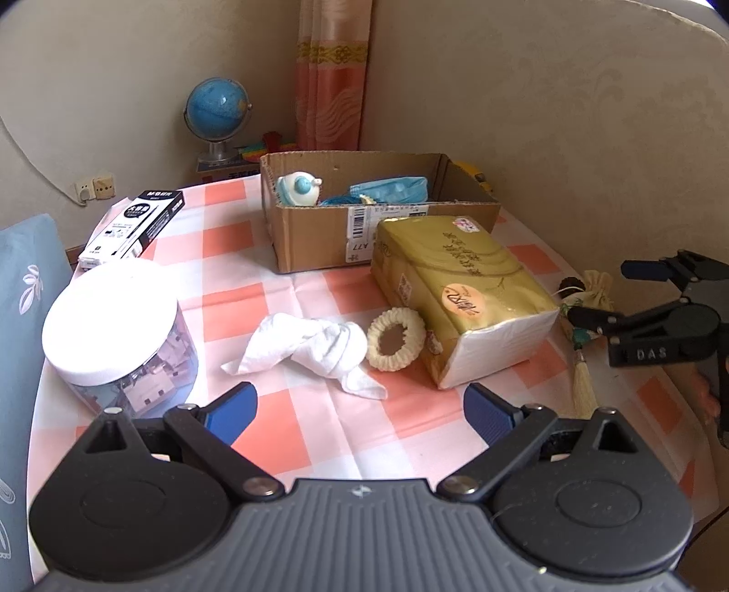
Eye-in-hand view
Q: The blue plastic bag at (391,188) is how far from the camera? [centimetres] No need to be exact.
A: I'd estimate 34 cm.
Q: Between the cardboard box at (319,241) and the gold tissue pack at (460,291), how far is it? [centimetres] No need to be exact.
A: Estimated: 13 cm.
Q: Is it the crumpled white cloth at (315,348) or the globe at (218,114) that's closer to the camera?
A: The crumpled white cloth is the nearer one.
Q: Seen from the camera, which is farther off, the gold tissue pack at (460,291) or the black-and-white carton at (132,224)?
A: The black-and-white carton, I'd say.
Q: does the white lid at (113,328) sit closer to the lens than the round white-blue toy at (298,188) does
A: Yes.
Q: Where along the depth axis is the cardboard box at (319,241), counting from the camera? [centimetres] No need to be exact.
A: 29 cm from the camera.
